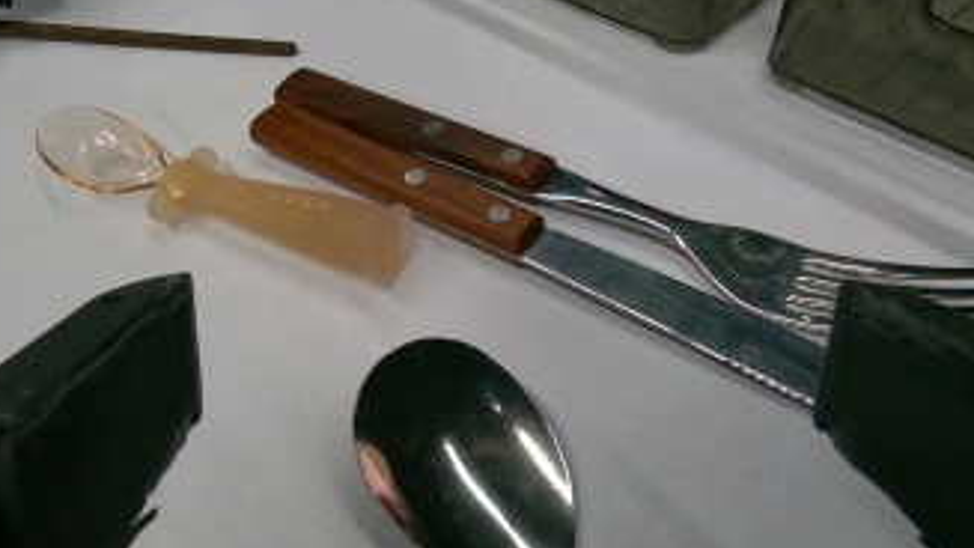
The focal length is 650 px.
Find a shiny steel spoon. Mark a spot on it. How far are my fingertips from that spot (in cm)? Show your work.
Where the fingertips would meet: pixel (491, 285), depth ≈ 11.2 cm
Shiny steel spoon: pixel (466, 463), depth ≈ 11.8 cm
Forward = object depth - fingertip depth = 11.8 - 11.2 = 0.6 cm
Right of the fingertips ≈ -0.4 cm
Down from the fingertips ≈ 3.3 cm
Distance = sqrt(forward^2 + right^2 + down^2) = sqrt(0.6^2 + (-0.4)^2 + 3.3^2) = 3.4 cm
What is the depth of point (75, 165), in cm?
20.2
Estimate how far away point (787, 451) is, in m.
0.12
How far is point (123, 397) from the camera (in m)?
0.07
